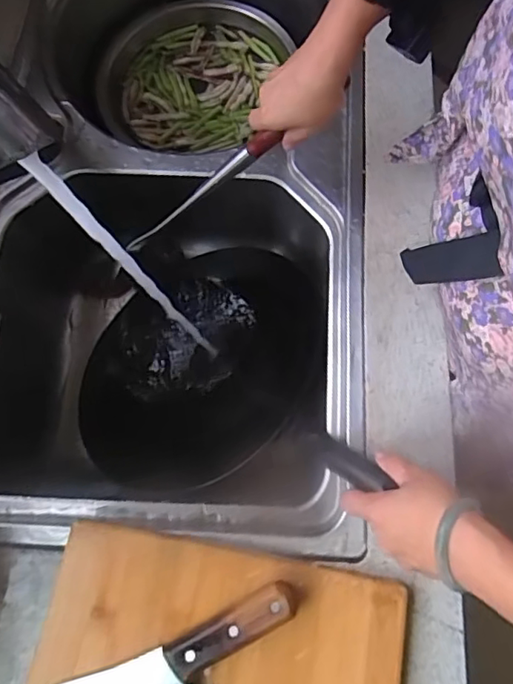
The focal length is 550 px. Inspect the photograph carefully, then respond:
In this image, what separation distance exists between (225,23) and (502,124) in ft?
2.328

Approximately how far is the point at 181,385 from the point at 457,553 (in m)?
0.440

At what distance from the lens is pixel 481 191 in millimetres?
366

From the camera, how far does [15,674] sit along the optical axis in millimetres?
540

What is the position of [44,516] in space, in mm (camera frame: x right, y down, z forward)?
(-187, 140, 566)

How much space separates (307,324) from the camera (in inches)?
28.87

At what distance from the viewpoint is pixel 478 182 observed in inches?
14.44

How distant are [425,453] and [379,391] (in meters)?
0.068

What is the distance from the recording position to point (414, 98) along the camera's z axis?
0.582 m

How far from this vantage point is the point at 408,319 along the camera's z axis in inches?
21.74

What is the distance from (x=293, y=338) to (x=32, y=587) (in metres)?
0.373

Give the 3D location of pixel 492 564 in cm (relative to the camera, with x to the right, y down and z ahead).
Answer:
(15.5, 13.2, 38.6)

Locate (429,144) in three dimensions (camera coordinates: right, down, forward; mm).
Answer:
(168, -196, 486)

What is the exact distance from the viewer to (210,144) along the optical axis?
0.770 m

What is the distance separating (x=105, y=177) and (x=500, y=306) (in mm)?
457

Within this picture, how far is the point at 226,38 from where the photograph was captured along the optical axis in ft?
2.597

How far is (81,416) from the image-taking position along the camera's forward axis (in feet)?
2.455

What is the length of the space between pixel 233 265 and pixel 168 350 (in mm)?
142
